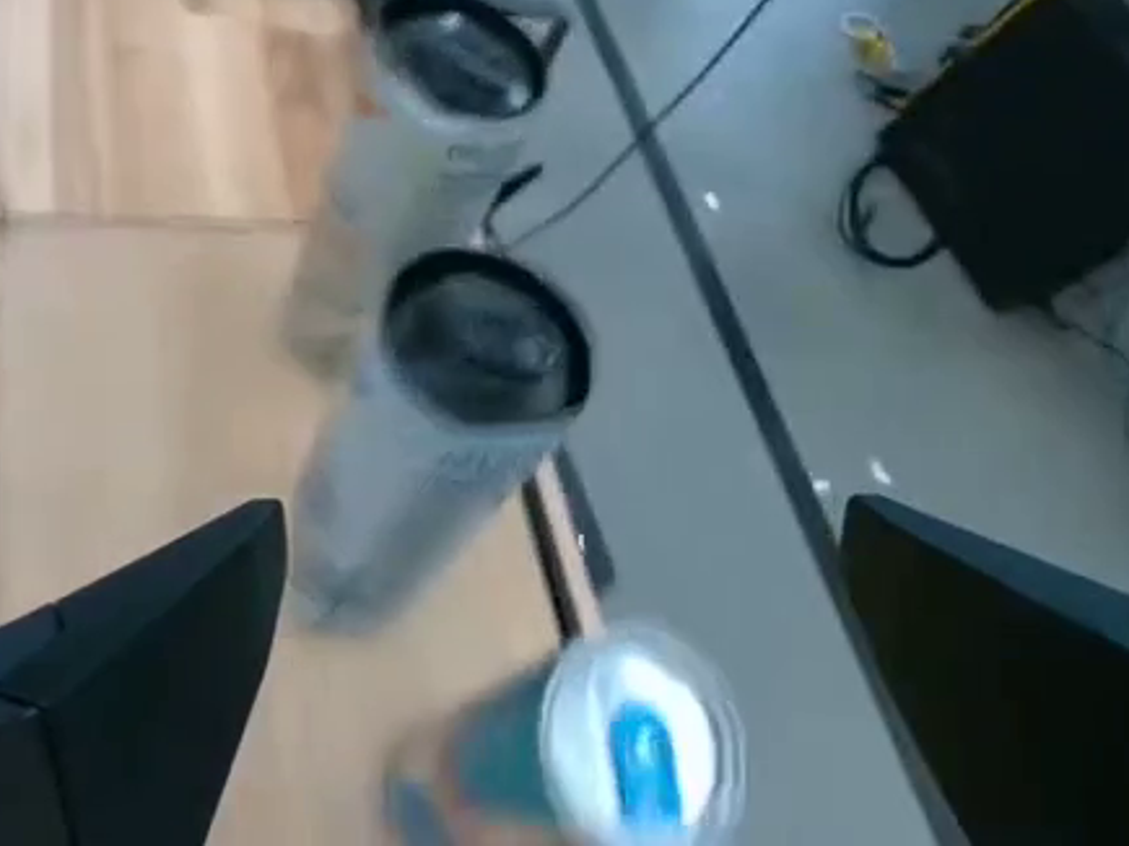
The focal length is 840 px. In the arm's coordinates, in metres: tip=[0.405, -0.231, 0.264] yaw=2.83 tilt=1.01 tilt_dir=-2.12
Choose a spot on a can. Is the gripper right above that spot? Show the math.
Can: pixel (458, 413)
Where the gripper would land: (295, 792)
Error right in the image ~ 0.003 m
Error up in the image ~ 0.057 m
Image right, in the arm's axes = (cos(yaw), sin(yaw)) = (cos(2.83), sin(2.83)) = (-0.952, 0.307)
Image up, in the arm's axes = (-sin(yaw), cos(yaw)) = (-0.307, -0.952)
Move = error right * image right + error up * image up = 0.003 * (-0.952, 0.307) + 0.057 * (-0.307, -0.952) = (-0.020, -0.053) m
Target = tip + move = (0.405, -0.231) + (-0.020, -0.053) = (0.385, -0.284) m
Length of the move = sqrt((-0.020)**2 + (-0.053)**2) = 0.057 m
Lined up (within 0.02 m)? 0.057 >= 0.02, so no
